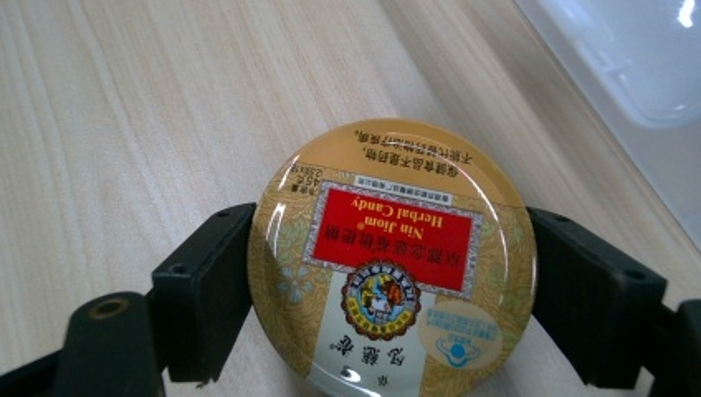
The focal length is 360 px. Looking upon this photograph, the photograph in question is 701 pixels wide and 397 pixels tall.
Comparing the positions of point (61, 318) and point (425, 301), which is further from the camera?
point (61, 318)

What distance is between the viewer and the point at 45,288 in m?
0.117

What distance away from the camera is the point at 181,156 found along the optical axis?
127mm

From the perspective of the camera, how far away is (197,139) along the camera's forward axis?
0.422ft

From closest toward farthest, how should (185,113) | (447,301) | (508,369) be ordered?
(447,301) → (508,369) → (185,113)

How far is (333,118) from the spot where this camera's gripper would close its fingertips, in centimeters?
4.2

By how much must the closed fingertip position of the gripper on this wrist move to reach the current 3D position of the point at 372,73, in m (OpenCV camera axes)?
(0.000, -0.053, 0.021)

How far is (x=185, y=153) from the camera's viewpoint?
12.7cm

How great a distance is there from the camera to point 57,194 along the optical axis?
0.125 m

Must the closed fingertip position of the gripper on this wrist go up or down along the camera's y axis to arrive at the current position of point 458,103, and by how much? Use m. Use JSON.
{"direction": "up", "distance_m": 0.041}

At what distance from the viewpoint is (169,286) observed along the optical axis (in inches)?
2.48

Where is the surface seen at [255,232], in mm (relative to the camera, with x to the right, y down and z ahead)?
(-21, 8, 82)

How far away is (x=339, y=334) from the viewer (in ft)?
0.248

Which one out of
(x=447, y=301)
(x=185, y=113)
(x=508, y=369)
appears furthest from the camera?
(x=185, y=113)

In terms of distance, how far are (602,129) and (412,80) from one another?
0.069 meters

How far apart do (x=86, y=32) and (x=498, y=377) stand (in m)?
0.194

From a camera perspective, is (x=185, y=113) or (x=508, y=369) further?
(x=185, y=113)

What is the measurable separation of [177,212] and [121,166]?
0.028 meters

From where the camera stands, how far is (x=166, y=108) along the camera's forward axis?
132mm

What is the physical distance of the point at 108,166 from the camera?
0.417ft

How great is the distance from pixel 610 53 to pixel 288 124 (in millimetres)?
94

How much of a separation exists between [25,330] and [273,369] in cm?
8.1

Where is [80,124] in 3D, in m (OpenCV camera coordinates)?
(-0.100, -0.027, 0.132)

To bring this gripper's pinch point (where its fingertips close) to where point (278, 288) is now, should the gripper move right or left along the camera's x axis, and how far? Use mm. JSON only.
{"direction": "left", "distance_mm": 24}

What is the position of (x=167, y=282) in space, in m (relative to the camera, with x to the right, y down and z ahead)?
(-0.032, 0.015, 0.063)

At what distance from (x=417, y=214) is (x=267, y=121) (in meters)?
0.074

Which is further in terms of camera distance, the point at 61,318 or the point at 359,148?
the point at 61,318
